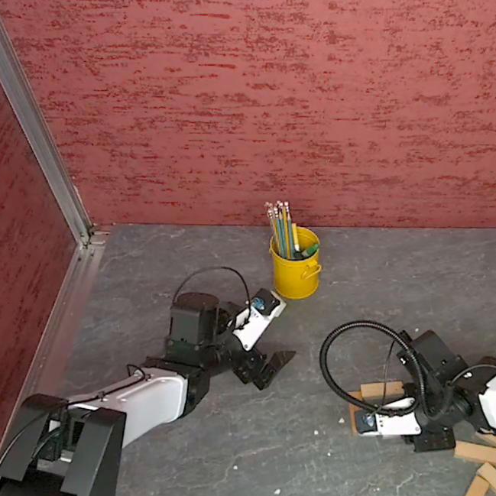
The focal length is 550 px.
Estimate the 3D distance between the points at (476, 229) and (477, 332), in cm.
28.6
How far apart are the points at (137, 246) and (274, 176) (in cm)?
33.9
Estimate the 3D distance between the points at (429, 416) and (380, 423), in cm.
7.3
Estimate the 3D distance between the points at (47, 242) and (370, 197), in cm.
67.7
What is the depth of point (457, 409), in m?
0.668
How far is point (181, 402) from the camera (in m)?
0.673
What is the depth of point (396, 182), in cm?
116.4
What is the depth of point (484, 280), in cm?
115.8
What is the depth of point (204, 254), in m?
1.202
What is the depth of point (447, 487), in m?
0.882
